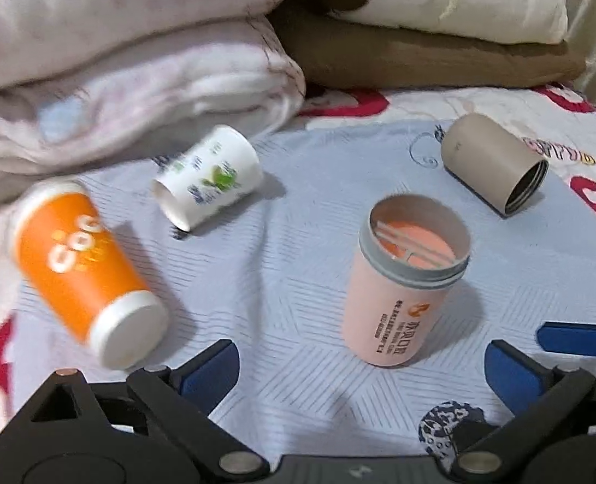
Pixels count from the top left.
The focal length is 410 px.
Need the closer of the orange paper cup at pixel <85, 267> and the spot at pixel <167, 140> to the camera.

orange paper cup at pixel <85, 267>

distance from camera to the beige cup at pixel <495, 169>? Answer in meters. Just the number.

0.372

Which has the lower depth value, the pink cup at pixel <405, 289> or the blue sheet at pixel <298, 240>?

pink cup

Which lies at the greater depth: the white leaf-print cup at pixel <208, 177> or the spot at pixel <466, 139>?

spot at pixel <466, 139>

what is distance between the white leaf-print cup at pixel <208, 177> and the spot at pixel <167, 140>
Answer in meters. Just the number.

0.132

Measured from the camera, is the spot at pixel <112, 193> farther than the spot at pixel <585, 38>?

no

